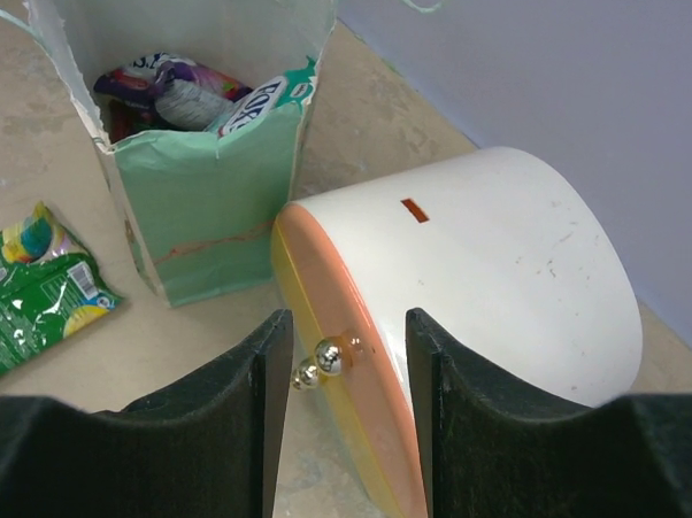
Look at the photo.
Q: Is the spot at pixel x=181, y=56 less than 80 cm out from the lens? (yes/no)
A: Yes
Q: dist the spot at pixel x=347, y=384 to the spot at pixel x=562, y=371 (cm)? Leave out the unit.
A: 12.7
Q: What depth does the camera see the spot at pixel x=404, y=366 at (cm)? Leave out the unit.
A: 22.1
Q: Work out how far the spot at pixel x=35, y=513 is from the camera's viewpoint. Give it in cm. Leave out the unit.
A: 3.4
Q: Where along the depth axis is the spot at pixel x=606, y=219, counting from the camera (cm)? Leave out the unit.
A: 54.2
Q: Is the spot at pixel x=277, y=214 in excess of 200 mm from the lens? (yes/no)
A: Yes
